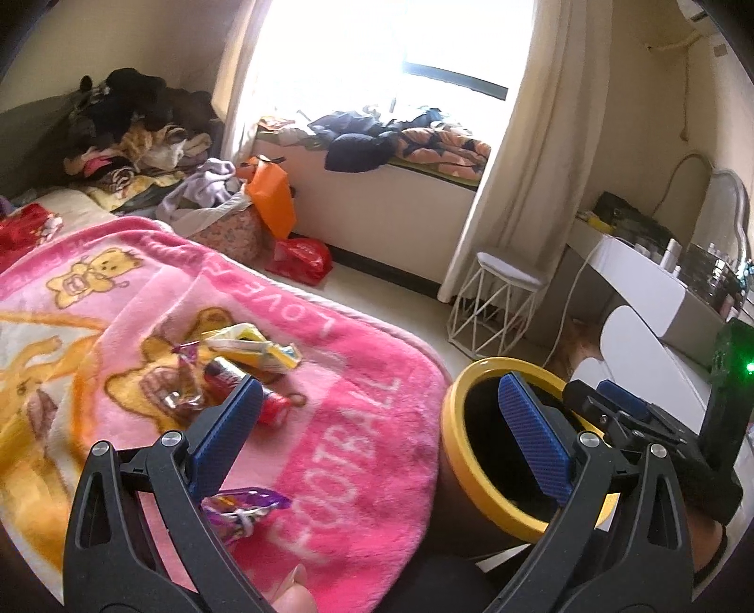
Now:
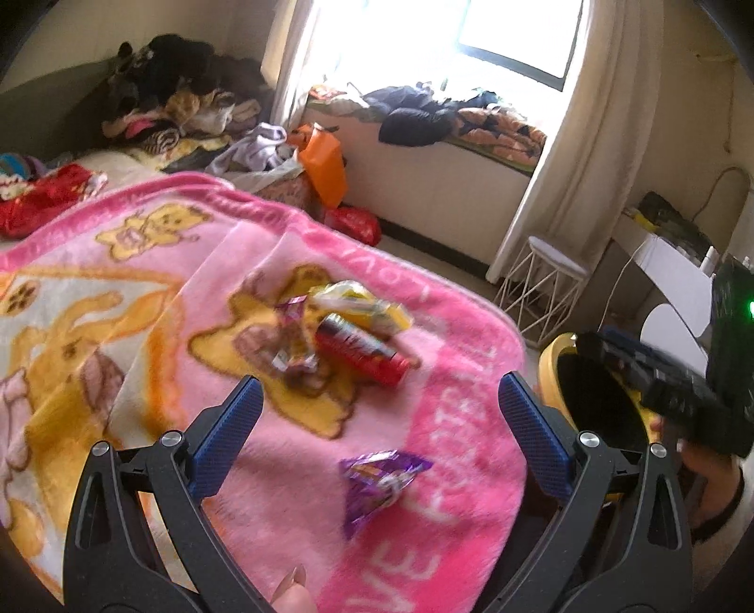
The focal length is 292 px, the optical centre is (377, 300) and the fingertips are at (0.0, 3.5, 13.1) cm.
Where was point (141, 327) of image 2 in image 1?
[72, 369]
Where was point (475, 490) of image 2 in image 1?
[352, 530]
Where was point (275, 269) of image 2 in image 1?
[183, 313]
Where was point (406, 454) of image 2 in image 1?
[266, 491]
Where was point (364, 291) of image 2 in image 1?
[256, 331]
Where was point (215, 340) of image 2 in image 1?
[126, 380]
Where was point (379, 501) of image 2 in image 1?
[231, 532]
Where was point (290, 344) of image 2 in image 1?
[182, 385]
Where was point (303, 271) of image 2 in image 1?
[207, 314]
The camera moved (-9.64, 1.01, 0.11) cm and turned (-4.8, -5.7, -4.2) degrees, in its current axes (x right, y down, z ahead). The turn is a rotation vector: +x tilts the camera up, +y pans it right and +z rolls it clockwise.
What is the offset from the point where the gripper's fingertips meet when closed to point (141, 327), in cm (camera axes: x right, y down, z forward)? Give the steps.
Match in image 1: (72, 369)
Lens distortion: too large to triangulate
Estimated depth ≈ 22.0 cm
Right of the camera ≈ -23.7 cm
Down from the camera ≈ 2.7 cm
Offset = (right, down, depth) - fingertips = (-23.7, 2.7, 22.0) - (0.0, 3.5, 13.1) = (-23.7, -0.8, 8.9) cm
Between the fingers? no
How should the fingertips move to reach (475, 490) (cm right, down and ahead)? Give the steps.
Match in image 1: (352, 530)
Lens distortion: too large to triangulate
Estimated depth ≈ 19.5 cm
Right of the camera ≈ 8.2 cm
Down from the camera ≈ 15.9 cm
Offset = (right, down, depth) - fingertips = (8.2, 15.9, 19.5) - (0.0, 3.5, 13.1) = (8.2, 12.4, 6.4) cm
Between the fingers? no
